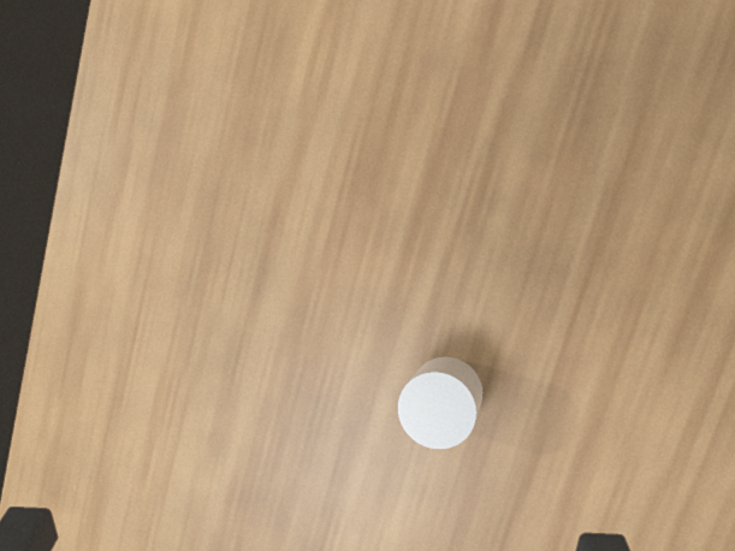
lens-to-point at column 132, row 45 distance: 9.9 inches
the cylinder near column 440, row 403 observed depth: 8.2 inches
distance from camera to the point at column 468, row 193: 8.8 inches
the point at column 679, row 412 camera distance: 8.4 inches
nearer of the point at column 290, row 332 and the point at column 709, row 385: the point at column 709, row 385
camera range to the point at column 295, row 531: 9.9 inches
